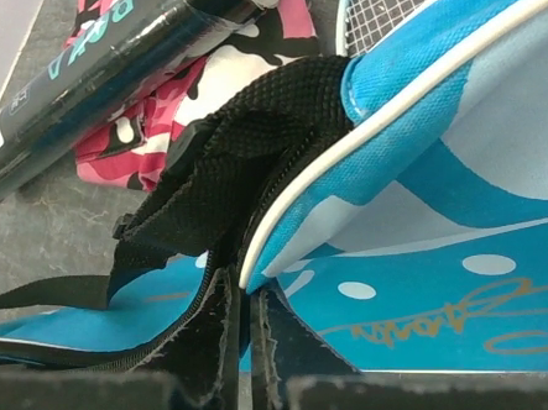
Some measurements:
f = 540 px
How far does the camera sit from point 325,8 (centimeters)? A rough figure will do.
Its depth is about 39 cm.
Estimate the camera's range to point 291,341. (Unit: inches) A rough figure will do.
Point 291,341 sits about 4 in away.
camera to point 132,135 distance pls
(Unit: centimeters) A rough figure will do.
45 cm, roughly.
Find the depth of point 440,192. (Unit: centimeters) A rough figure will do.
The camera is 13 cm from point 440,192.
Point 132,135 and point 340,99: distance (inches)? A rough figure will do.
roughly 15 in
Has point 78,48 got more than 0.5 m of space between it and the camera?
no
